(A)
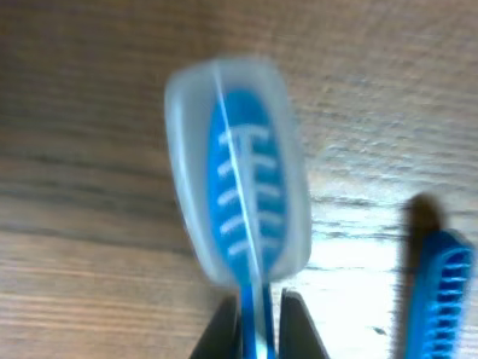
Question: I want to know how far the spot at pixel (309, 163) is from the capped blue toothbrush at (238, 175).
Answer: 0.8 inches.

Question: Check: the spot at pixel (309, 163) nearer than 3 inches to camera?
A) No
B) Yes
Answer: A)

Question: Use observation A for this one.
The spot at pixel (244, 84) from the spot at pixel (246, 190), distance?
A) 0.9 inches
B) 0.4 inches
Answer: A)

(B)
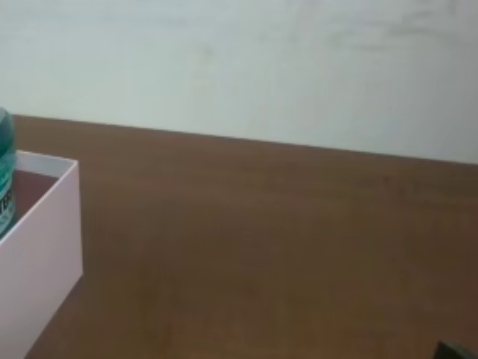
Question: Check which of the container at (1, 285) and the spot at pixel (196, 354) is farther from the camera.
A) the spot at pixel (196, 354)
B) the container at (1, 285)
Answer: A)

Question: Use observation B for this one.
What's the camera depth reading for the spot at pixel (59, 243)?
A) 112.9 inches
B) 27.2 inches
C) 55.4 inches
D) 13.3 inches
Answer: D)

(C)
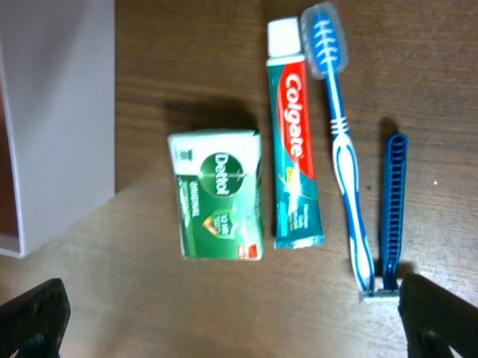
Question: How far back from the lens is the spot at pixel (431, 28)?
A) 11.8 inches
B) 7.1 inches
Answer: B)

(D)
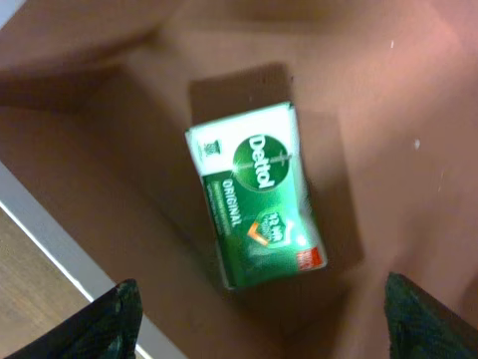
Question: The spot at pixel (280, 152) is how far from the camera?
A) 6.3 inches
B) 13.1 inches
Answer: A)

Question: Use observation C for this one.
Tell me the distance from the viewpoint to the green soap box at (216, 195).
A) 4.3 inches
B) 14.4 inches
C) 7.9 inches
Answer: C)

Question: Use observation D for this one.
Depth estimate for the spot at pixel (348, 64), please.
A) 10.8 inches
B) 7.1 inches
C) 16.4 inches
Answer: B)

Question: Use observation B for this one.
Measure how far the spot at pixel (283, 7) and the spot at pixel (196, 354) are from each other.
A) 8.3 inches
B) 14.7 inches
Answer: B)

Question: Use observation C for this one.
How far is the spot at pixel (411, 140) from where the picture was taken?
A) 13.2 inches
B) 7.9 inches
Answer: B)

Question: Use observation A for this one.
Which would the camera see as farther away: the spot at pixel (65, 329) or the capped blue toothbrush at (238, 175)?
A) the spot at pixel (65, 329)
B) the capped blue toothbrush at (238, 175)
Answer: A)

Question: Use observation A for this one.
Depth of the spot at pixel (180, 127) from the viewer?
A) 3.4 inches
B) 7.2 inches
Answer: A)

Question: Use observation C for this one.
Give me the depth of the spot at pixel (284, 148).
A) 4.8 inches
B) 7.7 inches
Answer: B)

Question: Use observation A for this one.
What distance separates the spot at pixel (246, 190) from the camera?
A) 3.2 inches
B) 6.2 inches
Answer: A)

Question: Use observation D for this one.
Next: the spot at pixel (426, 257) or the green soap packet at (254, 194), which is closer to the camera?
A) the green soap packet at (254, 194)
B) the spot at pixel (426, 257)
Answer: A)

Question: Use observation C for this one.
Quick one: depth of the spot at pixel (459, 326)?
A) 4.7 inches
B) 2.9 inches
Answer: B)

